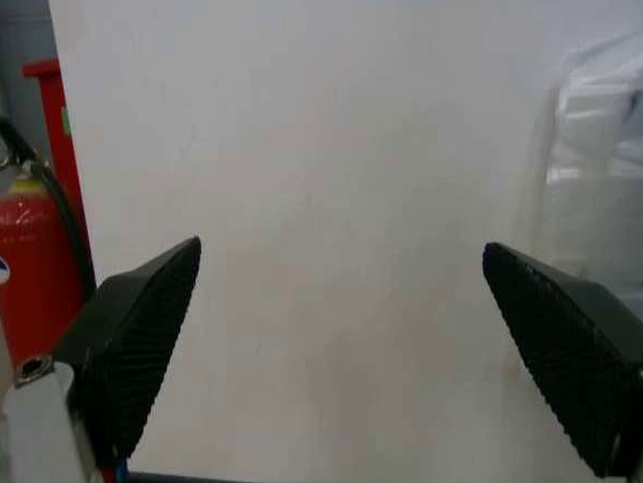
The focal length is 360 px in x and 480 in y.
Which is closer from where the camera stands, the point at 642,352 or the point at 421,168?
the point at 642,352

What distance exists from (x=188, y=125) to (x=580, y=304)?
488 millimetres

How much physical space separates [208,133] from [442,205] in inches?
12.81

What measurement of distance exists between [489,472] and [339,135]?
0.451m

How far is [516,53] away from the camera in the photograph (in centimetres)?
43.8

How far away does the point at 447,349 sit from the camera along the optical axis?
1.715 feet

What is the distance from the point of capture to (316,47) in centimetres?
45.5

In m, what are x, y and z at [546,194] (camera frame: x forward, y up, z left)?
(0.434, 0.042, -0.269)

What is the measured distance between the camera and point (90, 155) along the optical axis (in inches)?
19.98

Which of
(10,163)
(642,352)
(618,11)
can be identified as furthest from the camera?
(10,163)

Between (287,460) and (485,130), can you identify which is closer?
(485,130)

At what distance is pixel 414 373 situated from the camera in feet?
1.757

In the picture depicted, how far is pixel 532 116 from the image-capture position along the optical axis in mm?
450

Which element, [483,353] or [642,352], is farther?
[483,353]

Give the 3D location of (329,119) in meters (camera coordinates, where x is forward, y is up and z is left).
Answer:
(0.472, 0.119, -0.010)

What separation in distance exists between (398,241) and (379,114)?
13.0 centimetres

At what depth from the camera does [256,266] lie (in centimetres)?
52.3

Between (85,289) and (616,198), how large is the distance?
0.747 meters

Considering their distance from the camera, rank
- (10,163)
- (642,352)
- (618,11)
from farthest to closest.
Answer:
(10,163), (618,11), (642,352)

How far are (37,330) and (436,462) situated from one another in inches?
25.59

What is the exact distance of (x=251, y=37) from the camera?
0.459m

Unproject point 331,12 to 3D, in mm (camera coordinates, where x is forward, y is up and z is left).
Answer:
(446, 212, -12)

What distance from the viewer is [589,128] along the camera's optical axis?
418 millimetres
